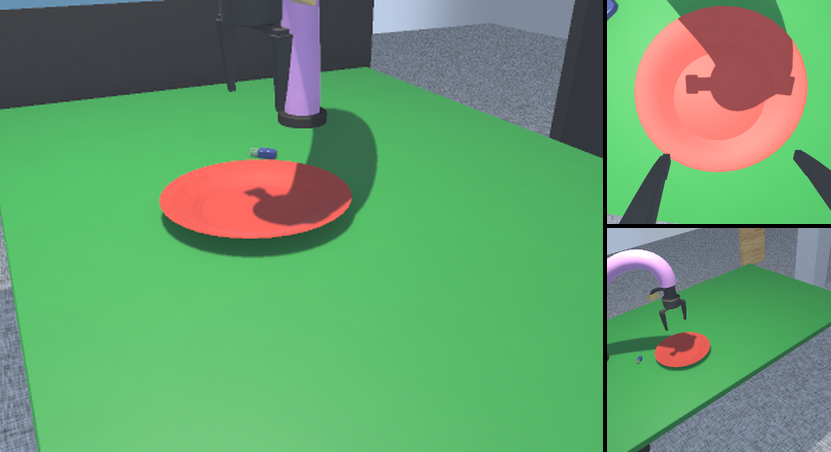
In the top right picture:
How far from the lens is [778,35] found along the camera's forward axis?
213mm

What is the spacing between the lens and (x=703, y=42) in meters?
0.218

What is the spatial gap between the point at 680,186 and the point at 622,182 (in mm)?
112

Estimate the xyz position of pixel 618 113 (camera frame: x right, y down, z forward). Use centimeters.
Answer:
(-16.3, 0.2, 25.5)

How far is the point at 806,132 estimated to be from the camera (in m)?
0.294

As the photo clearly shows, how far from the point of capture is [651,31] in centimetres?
21.6

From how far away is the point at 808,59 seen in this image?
0.248 metres

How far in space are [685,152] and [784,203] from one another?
24.4 centimetres

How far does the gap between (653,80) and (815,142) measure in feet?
0.941

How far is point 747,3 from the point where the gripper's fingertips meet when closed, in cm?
19.5

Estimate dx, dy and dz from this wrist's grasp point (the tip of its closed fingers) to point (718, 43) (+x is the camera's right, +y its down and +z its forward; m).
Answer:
(-0.012, -0.125, 0.096)

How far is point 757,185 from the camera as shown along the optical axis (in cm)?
33.4

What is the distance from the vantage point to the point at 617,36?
0.214m

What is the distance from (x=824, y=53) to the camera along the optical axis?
0.809 ft

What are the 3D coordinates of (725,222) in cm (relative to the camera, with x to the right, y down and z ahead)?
(1.3, 24.7, 37.0)

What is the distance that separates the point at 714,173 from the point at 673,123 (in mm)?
128

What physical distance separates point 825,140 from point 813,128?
0.035 m

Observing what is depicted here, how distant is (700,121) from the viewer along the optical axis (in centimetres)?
26.7

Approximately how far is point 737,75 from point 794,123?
112 millimetres

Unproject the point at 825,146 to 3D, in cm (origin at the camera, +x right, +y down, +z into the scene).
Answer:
(18.8, 6.0, 30.8)
